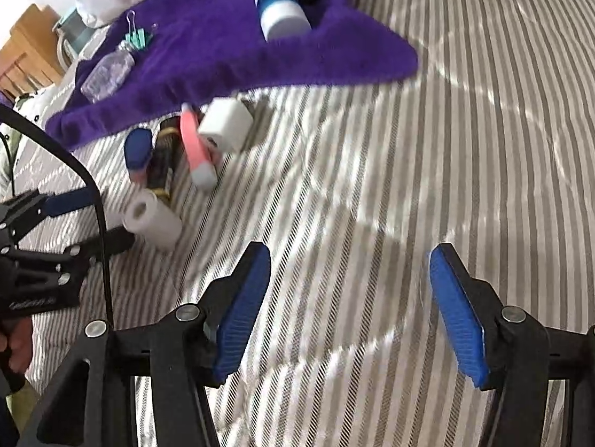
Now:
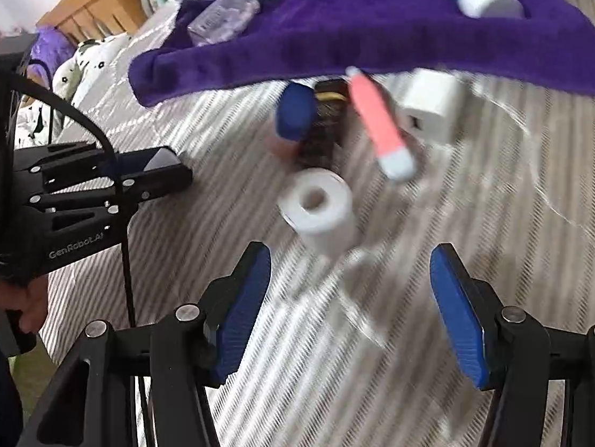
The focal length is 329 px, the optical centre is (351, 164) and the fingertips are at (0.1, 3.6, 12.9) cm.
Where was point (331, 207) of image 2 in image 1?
[146, 213]
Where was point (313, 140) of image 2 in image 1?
[154, 168]
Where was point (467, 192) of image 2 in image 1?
[250, 190]
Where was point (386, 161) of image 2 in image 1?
[194, 175]
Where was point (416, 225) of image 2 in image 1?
[215, 223]
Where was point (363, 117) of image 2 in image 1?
[184, 144]
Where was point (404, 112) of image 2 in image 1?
[202, 136]
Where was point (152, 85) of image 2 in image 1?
[63, 141]
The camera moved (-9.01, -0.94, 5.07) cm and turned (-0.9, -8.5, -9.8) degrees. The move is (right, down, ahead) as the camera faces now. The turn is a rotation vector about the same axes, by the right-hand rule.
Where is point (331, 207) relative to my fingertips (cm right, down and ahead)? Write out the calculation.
In image 1: (146, 213)
Lens distortion: too large to triangulate
Estimated depth ≈ 13.3 cm
Right of the camera = (x − centre x) × depth / focal length = (331 − 351) × 13.3 / 329 = -0.8 cm
Down from the camera = (y − centre y) × depth / focal length = (207 − 164) × 13.3 / 329 = 1.7 cm
From the fingertips = (right, down, depth) − fingertips = (-0.8, 1.7, 13.3) − (0.1, 3.6, 12.9) = (-0.9, -1.9, 0.4) cm
Between the fingers? maybe
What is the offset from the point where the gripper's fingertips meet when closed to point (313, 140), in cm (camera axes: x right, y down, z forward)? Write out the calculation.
In image 1: (154, 168)
Lens distortion: too large to triangulate
Estimated depth ≈ 18.2 cm
Right of the camera = (x − centre x) × depth / focal length = (313 − 351) × 18.2 / 329 = -2.1 cm
Down from the camera = (y − centre y) × depth / focal length = (140 − 164) × 18.2 / 329 = -1.3 cm
From the fingertips = (right, down, depth) − fingertips = (-2.1, -1.3, 18.2) − (0.1, 3.6, 12.9) = (-2.2, -4.9, 5.3) cm
Between the fingers? no
